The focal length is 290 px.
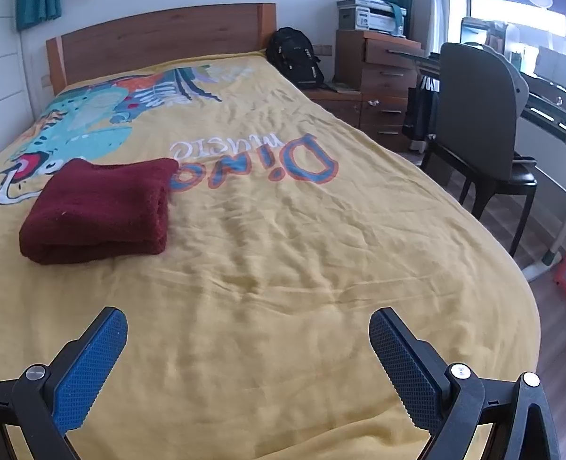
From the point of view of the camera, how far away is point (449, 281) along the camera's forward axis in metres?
0.35

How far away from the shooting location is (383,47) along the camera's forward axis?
4.917 ft

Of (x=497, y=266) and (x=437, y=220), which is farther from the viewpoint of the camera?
(x=437, y=220)

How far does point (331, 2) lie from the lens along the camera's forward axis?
5.235ft

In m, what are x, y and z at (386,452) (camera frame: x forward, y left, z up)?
(0.191, -0.099, -0.197)

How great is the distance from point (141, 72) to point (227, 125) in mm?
1099

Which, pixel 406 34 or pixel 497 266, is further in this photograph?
pixel 406 34

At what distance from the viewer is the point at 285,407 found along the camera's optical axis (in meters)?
0.24

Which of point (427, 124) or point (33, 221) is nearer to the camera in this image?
point (33, 221)

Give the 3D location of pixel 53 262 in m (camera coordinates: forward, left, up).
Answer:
(0.346, 0.354, -0.054)

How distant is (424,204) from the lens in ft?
1.69

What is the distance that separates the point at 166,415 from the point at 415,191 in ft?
1.84

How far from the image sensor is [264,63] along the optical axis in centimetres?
152.9

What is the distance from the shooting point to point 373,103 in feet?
5.75

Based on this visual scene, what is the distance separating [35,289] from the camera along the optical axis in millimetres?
304

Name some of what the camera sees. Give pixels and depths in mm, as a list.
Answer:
- yellow bedspread (280, 255): 388 mm

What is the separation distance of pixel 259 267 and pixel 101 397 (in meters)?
0.25

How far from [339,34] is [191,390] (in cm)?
221.0
